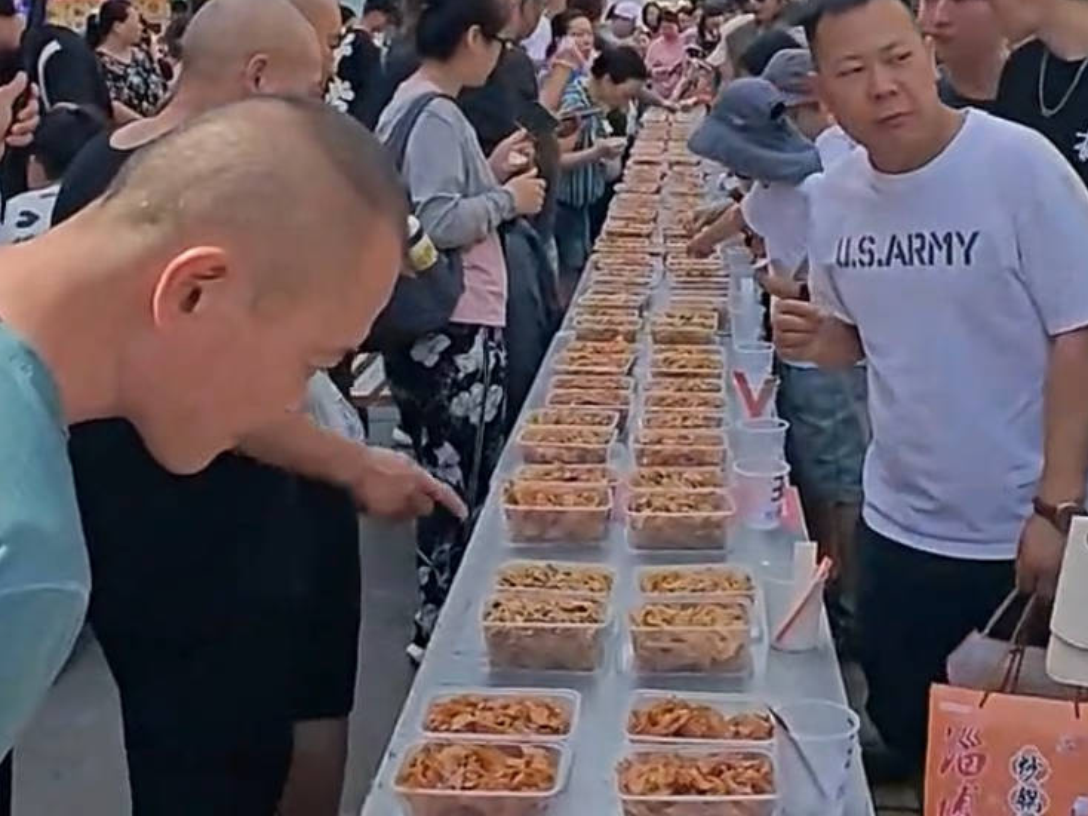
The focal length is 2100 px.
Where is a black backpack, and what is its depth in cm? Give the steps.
Position in the image: (417, 282)
Opposite edges: (414, 344), (417, 95)
Span in pixels = sqrt((417 - 414)^2 + (344 - 95)^2) = 249 px
Physical span: about 39.8 cm
Distance from the camera = focal length * physical span / span in pixels = 2100 * 39.8 / 249 = 335.7 cm
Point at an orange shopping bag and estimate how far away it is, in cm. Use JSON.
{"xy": [1016, 798], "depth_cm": 189.5}
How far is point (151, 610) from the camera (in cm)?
227.7
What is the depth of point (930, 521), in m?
2.451
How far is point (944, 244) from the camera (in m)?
2.376
